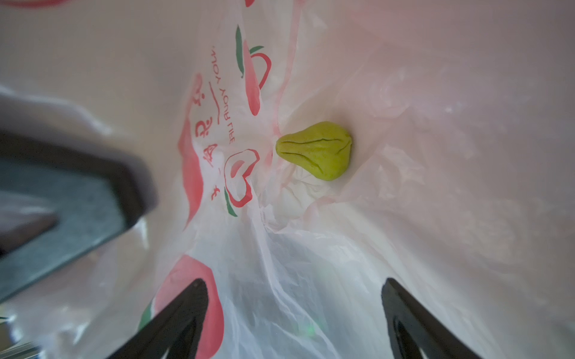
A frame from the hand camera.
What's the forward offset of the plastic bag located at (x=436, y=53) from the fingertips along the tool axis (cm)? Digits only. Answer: 12.7
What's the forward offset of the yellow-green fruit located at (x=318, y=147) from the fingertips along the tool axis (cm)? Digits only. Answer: 14.1
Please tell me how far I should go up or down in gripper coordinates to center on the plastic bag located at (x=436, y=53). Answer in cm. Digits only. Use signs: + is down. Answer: -9.7
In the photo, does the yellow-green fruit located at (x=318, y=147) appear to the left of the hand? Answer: No.
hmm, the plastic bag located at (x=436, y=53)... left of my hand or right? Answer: right
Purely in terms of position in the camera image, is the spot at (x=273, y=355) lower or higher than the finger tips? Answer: Lower.
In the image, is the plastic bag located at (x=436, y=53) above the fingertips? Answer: Yes.
